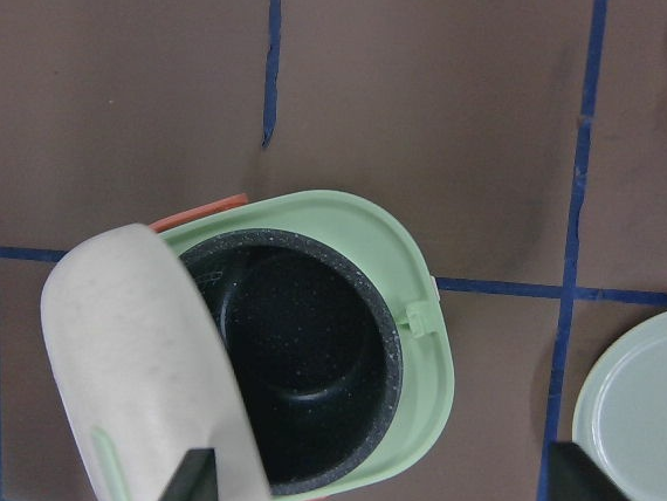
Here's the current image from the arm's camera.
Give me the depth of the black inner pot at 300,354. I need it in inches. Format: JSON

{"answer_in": 15.2}

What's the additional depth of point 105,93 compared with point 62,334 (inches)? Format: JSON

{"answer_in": 9.4}

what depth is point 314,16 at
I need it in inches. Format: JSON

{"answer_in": 16.7}

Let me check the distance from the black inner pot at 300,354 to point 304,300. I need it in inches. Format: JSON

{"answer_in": 1.5}

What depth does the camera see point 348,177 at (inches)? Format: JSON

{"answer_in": 17.1}

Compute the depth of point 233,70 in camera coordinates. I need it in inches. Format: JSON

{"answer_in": 17.2}

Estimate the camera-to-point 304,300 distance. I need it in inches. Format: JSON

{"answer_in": 15.1}

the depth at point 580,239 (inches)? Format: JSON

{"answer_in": 16.4}

